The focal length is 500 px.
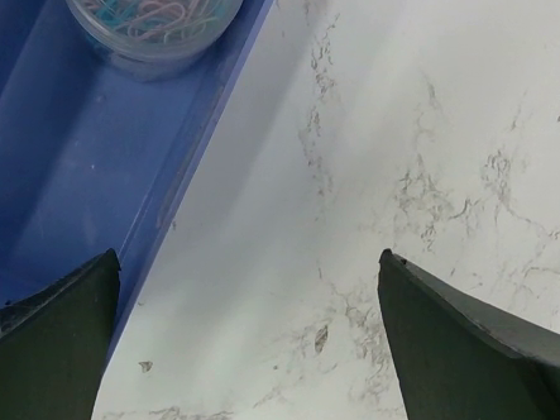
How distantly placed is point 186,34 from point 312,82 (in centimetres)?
7.4

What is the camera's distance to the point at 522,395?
7.3cm

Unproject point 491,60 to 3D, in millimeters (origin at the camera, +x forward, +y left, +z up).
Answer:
(250, -105, 75)

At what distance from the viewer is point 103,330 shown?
5.25 inches

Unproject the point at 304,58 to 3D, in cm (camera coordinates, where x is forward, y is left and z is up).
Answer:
(22.2, -1.1, 6.8)

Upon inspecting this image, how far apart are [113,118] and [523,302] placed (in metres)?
0.225

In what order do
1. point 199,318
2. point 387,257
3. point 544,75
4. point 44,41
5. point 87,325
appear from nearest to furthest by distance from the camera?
point 87,325 < point 387,257 < point 44,41 < point 199,318 < point 544,75

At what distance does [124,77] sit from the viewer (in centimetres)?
19.8

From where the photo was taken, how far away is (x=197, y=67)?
0.202 meters

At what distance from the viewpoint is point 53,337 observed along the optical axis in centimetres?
10.1

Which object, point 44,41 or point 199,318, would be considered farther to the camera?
point 199,318

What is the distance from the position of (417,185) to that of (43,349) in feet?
0.625

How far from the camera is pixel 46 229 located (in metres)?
0.193

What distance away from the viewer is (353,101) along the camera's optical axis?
231 mm

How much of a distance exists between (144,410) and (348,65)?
7.07 inches

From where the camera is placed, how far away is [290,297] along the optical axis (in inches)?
9.03

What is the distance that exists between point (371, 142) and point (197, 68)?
0.087 m

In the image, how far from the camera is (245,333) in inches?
8.85

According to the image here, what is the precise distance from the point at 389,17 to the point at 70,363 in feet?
0.662

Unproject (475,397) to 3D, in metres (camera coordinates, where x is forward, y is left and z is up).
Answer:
(0.087, -0.034, -0.032)

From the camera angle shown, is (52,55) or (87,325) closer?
(87,325)

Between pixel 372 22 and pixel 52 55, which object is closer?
pixel 52 55

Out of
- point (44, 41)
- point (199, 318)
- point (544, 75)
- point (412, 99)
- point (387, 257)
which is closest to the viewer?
point (387, 257)
